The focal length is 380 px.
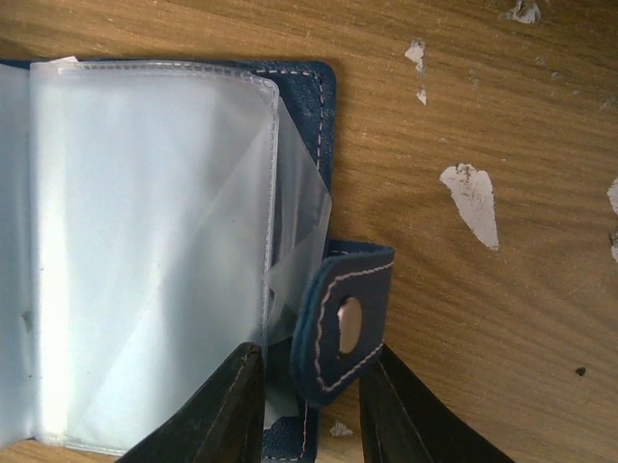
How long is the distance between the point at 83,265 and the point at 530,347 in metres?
0.112

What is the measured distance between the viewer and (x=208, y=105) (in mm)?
82

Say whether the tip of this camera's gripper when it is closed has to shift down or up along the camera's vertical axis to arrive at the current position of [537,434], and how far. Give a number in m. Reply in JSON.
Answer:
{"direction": "down", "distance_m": 0.019}

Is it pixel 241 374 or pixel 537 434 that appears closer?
pixel 241 374

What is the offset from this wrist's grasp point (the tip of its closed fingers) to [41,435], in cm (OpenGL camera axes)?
(-7.1, -2.0, -0.3)

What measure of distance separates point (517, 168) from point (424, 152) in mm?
22

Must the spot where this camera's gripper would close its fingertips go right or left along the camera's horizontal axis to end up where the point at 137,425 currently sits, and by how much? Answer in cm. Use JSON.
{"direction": "left", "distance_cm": 4.5}

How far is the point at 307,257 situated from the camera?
0.088 meters

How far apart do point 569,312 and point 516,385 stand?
0.074 ft

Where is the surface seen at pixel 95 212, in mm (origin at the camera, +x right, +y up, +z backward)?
(-51, 5, -89)

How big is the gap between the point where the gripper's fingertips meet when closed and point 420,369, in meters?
0.028

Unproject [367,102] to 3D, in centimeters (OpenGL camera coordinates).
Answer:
(1.4, 3.1, -9.0)

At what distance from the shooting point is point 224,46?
0.092 metres

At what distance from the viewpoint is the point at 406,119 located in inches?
3.54

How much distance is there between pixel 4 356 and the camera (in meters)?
0.093

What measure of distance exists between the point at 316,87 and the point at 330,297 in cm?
5.2

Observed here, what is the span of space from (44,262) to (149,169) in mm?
37

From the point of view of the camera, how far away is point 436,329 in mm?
95

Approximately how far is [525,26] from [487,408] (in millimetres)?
93

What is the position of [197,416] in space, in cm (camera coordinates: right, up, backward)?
(-1.8, -2.9, -6.0)

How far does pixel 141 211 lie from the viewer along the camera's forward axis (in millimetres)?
87

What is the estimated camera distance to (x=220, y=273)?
0.088 m

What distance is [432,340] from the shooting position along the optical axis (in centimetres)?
9.6
